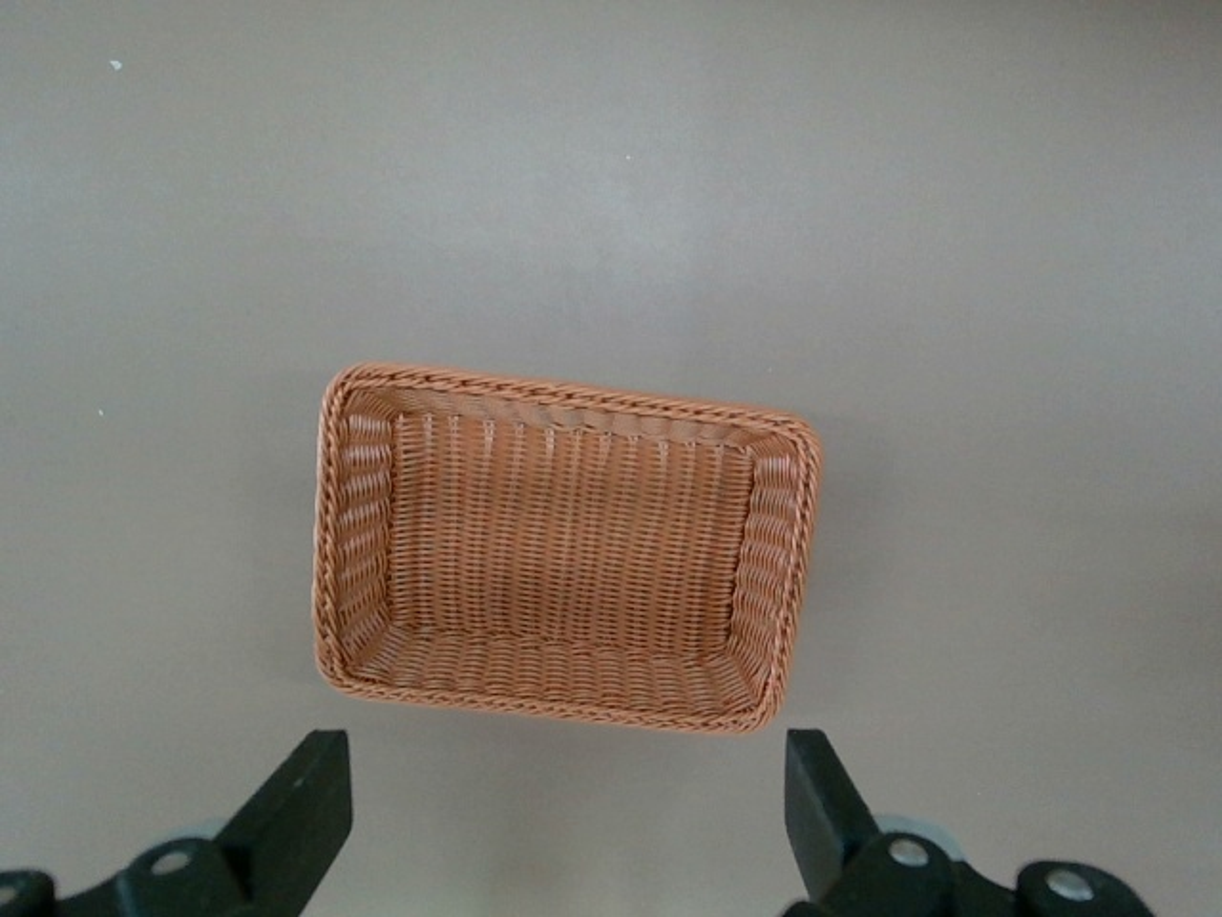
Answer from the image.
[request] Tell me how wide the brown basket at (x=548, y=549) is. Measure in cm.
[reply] About 23.8 centimeters.
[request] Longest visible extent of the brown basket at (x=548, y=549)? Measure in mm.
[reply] It's 341 millimeters long.
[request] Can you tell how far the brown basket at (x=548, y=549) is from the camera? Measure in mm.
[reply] 575 millimeters or so.
